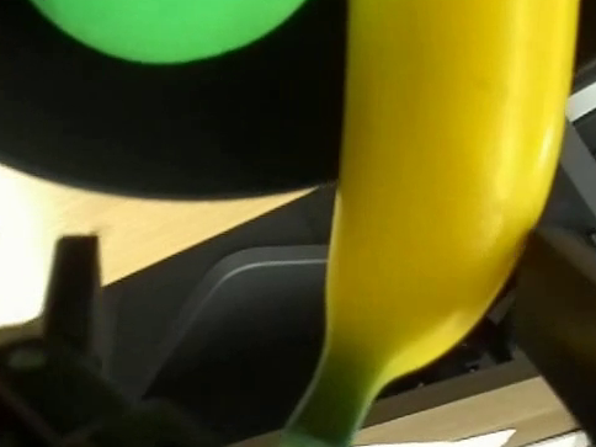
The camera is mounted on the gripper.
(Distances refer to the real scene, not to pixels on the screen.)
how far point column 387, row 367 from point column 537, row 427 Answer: 99.4 cm
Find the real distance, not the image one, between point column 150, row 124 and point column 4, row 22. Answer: 3.1 cm
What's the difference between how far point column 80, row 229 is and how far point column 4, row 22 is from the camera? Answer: 11.7 cm
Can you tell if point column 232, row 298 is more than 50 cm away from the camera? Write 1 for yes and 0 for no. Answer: 1
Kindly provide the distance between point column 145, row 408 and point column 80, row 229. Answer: 17.5 cm
